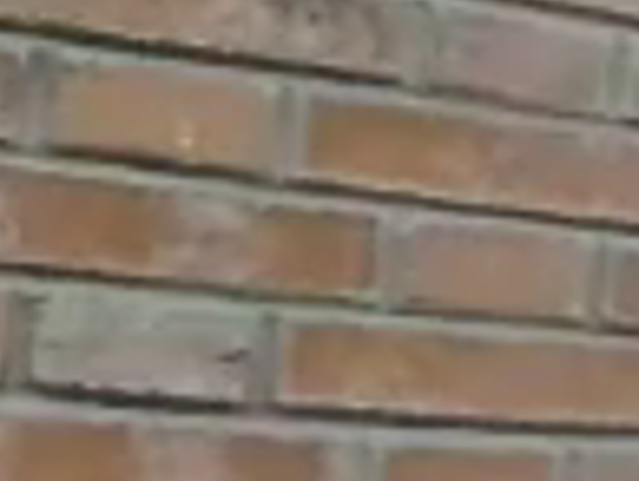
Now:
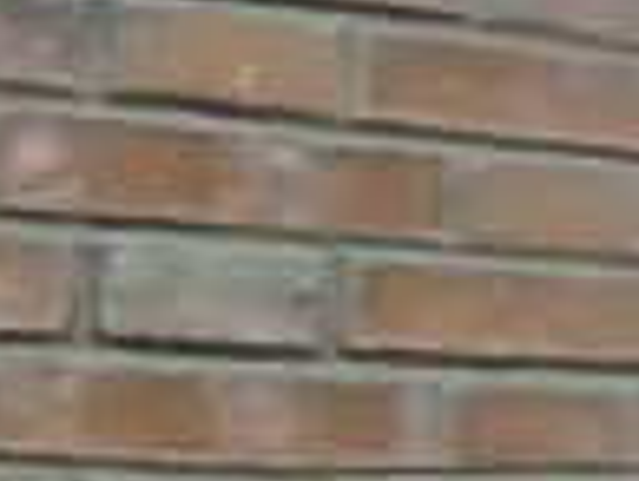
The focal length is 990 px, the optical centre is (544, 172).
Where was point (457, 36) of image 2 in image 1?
[394, 99]
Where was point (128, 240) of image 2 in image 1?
[62, 291]
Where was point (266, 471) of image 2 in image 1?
out of view
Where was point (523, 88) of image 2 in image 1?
[458, 153]
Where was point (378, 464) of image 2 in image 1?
out of view
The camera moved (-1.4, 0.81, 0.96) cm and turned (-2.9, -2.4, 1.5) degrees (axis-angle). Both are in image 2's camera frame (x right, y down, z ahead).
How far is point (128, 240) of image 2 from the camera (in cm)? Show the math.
Match in image 1: (62, 291)
Lens distortion: too large to triangulate
Depth: about 45.8 cm
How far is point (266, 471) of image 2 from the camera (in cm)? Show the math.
Match in image 1: out of view, so can't triangulate
Depth: about 48.3 cm
